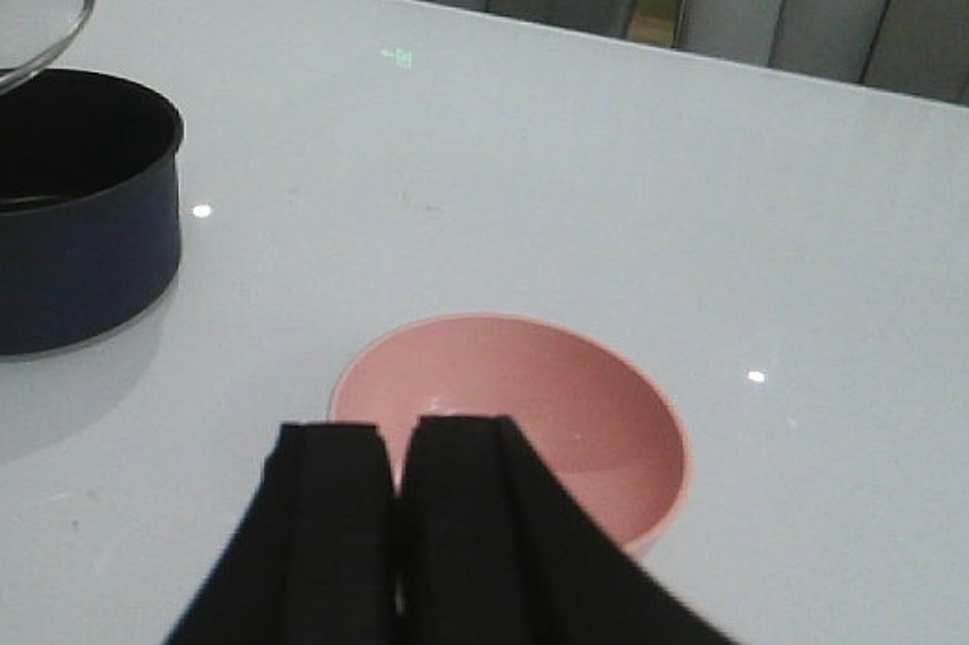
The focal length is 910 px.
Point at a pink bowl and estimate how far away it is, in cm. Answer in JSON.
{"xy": [594, 419], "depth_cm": 39.1}
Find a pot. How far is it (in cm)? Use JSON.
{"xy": [6, 225], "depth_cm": 40.5}
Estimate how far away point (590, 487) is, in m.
0.38
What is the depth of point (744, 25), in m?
1.20
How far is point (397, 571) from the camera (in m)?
0.09
